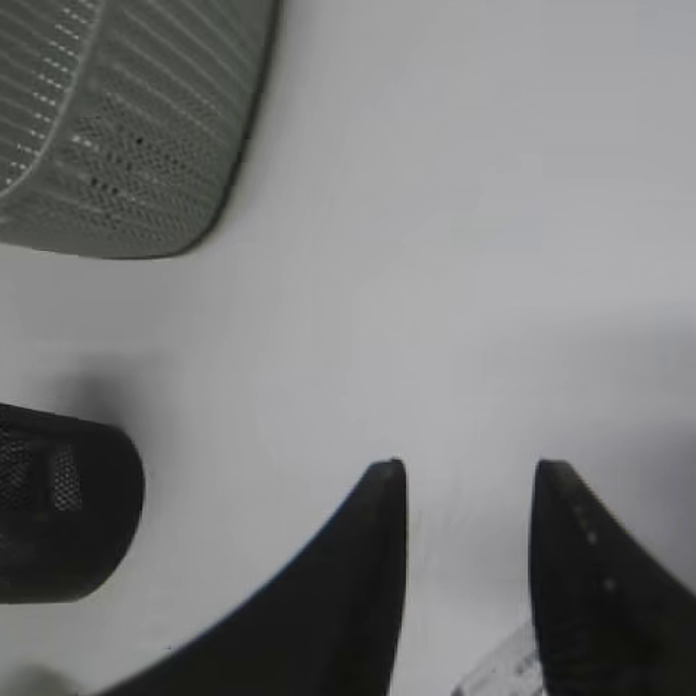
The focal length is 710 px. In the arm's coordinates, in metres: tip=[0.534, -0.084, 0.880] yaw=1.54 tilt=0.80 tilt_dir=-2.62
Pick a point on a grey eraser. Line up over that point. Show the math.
Grey eraser: at (506, 676)
Spot straight below the gripper: (639, 536)
Gap right in the picture ≈ -0.039 m
Gap up in the picture ≈ -0.039 m
Picture right, in the arm's axes = (cos(yaw), sin(yaw)) = (cos(1.54), sin(1.54)) = (0.031, 1.000)
Picture up, in the arm's axes = (-sin(yaw), cos(yaw)) = (-1.000, 0.031)
Move = gap right × picture right + gap up × picture up = -0.039 × (0.031, 1.000) + (-0.039) × (-1.000, 0.031) = (0.038, -0.040) m
Goal = tip + move = (0.534, -0.084) + (0.038, -0.040) = (0.572, -0.124) m
Length of the move = √(0.038² + (-0.040)²) = 0.055 m
Lined up before the move (within 0.02 m)? 0.055 ≥ 0.02, so no
